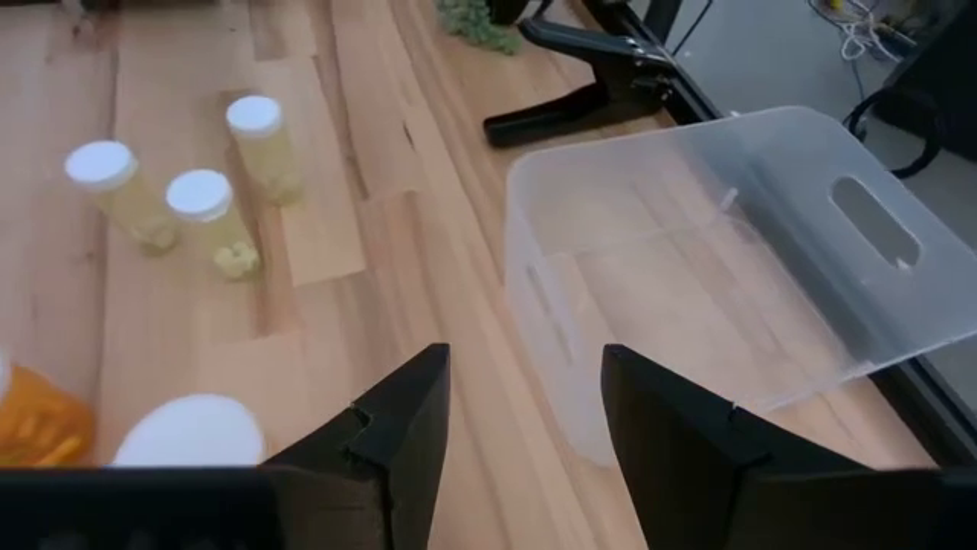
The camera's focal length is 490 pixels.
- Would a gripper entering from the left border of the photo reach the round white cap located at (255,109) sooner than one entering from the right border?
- yes
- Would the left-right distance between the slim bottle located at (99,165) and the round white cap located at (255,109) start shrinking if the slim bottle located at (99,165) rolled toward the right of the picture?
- yes
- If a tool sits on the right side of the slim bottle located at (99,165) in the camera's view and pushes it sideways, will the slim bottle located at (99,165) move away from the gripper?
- yes
